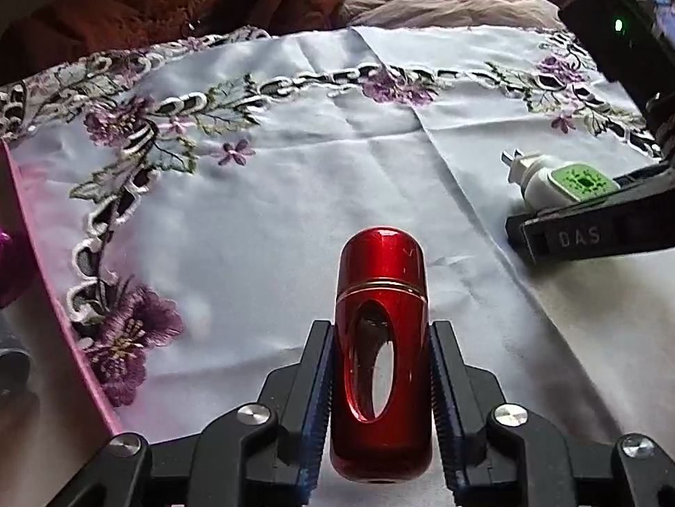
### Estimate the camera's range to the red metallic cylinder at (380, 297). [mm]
109mm, roughly.

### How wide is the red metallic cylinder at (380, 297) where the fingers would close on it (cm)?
It's about 2.3cm across.

